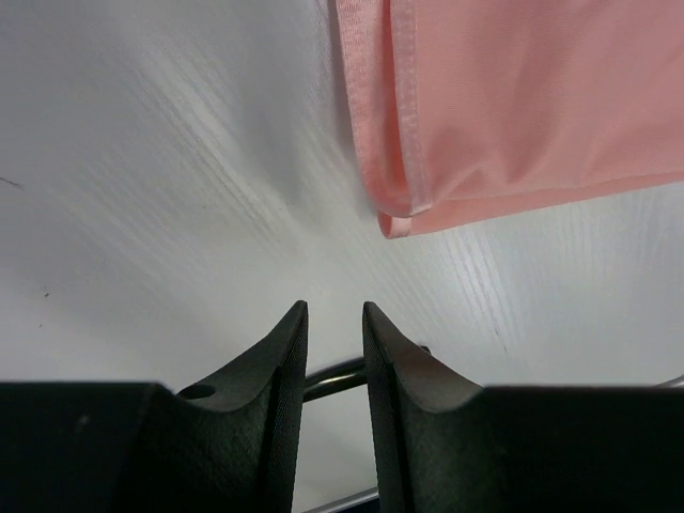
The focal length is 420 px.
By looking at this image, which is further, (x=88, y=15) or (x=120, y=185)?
(x=120, y=185)

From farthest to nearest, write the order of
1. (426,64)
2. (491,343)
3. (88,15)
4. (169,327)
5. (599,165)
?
(491,343)
(169,327)
(599,165)
(426,64)
(88,15)

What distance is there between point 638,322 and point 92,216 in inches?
11.48

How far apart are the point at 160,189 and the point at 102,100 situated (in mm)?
34

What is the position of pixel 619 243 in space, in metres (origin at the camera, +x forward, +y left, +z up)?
(0.201, -0.134, 0.008)

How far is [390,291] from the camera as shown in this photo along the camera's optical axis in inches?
8.04

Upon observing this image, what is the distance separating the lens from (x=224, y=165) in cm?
15.0

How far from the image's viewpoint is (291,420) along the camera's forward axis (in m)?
0.094

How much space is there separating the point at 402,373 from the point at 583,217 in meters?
0.148

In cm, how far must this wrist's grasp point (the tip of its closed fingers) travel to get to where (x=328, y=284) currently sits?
4.6

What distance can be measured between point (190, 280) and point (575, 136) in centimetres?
16.7

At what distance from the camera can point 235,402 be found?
2.48 inches

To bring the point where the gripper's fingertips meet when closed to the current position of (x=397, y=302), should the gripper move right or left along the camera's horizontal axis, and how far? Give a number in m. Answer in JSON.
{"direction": "right", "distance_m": 0.030}

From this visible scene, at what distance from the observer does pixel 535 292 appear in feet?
0.710

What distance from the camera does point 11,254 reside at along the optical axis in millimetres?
160

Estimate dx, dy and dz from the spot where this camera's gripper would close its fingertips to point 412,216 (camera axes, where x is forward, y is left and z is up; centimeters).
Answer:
(0.8, -2.9, 3.4)

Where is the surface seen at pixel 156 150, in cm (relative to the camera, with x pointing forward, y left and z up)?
(14.2, 6.4, 3.7)

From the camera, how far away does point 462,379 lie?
79 millimetres

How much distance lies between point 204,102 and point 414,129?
71 millimetres

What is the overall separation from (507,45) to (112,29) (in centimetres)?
12.1

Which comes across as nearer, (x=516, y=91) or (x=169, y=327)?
(x=516, y=91)

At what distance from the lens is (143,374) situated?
217 mm

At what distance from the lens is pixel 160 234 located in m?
0.164

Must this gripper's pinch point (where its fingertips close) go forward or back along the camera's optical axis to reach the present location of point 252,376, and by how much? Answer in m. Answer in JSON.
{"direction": "back", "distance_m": 0.069}

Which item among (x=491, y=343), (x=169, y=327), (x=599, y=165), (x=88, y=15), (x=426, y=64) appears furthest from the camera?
(x=491, y=343)

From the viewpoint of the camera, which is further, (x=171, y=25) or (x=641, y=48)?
(x=641, y=48)

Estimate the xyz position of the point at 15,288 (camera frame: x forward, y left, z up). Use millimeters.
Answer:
(170, 134, -12)
